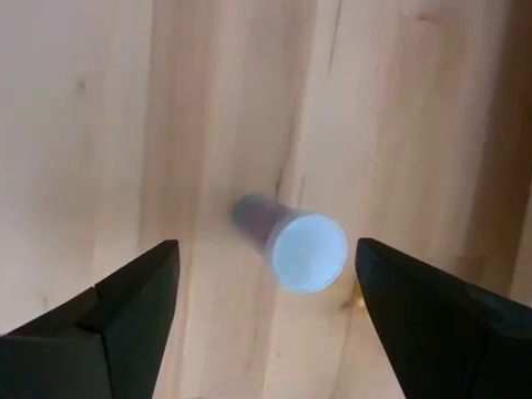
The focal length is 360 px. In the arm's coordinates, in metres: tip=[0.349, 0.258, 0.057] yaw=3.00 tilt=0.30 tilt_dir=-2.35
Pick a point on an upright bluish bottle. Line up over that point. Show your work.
Upright bluish bottle: at (300, 249)
Spot straight below the gripper: (275, 255)
Error right in the image ≈ 0.008 m
Error up in the image ≈ 0.001 m
Image right, in the arm's axes = (cos(yaw), sin(yaw)) = (cos(3.00), sin(3.00)) = (-0.990, 0.141)
Image up, in the arm's axes = (-sin(yaw), cos(yaw)) = (-0.141, -0.990)
Move = error right × image right + error up × image up = 0.008 × (-0.990, 0.141) + 0.001 × (-0.141, -0.990) = (-0.008, 0.000) m
New position = tip + move = (0.349, 0.258) + (-0.008, 0.000) = (0.341, 0.258) m
Distance to move = √((-0.008)² + 0.000²) = 0.008 m
Lined up before the move (within 0.02 m)? 0.008 < 0.02, so yes
